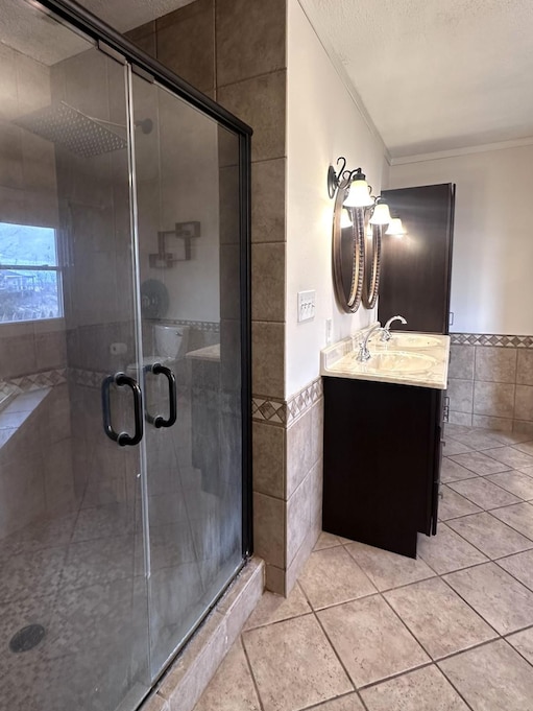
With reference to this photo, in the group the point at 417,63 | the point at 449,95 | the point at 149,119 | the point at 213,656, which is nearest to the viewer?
the point at 149,119

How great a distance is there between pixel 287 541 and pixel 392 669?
0.51 meters

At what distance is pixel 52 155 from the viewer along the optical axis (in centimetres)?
157

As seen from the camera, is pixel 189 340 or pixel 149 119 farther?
pixel 189 340

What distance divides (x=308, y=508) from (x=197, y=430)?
2.33 ft

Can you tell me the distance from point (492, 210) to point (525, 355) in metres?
1.24

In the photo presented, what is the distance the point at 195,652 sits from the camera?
4.29 ft

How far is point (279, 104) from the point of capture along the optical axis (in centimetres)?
132

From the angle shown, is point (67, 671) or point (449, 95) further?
point (449, 95)

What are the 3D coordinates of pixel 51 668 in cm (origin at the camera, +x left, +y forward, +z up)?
(69, 129, -99)

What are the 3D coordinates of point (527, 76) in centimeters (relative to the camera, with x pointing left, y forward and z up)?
(-145, 206, 157)

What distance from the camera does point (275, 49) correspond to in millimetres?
1283

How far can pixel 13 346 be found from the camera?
168cm

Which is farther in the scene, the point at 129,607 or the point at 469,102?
the point at 469,102

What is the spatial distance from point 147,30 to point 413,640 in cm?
268

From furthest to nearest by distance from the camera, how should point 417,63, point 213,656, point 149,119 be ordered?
point 417,63 → point 213,656 → point 149,119

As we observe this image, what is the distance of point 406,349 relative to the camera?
2.73 meters

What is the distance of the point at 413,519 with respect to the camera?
189cm

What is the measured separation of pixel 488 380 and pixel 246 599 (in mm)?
2840

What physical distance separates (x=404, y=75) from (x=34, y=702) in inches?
120

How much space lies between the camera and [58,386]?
179cm

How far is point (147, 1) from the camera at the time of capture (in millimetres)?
1391

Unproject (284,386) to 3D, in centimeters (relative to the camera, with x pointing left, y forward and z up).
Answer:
(-6, 151, -11)
